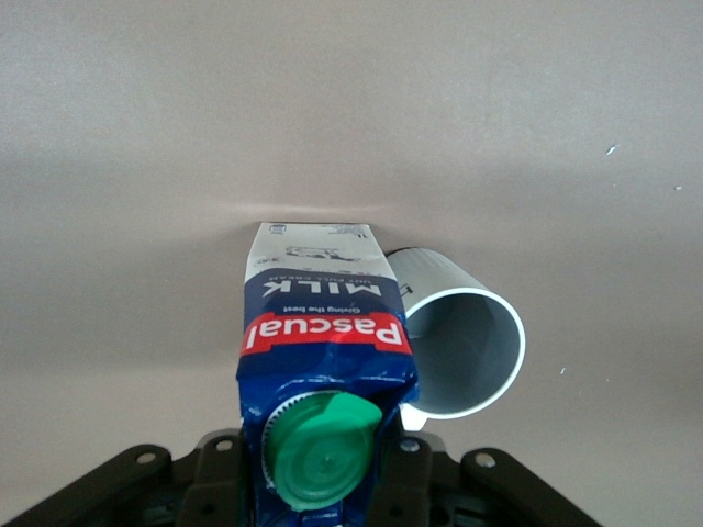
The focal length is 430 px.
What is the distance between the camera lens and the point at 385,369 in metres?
0.127

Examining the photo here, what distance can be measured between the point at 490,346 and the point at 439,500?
174 mm

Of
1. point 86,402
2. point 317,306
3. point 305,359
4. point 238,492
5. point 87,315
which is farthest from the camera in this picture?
point 86,402

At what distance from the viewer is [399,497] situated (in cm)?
8.8

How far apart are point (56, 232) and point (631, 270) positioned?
0.431 m

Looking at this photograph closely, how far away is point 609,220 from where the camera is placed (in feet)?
1.080

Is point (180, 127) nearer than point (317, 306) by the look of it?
No

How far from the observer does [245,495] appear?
9.9 centimetres

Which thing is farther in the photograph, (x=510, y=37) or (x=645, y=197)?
(x=645, y=197)

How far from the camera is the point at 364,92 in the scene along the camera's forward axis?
0.918ft

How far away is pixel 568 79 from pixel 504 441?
0.303 metres

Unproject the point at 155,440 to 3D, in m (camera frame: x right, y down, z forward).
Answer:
(-0.160, 0.139, 0.339)

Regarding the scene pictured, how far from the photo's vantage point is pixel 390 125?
0.288m

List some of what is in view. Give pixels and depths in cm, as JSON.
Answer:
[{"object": "milk", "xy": [321, 331], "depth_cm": 13.7}]

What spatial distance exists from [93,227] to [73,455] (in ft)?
0.617

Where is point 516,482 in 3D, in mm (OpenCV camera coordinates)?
(38, 51, 100)

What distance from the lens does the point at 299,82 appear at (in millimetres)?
273

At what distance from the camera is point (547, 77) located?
0.955ft
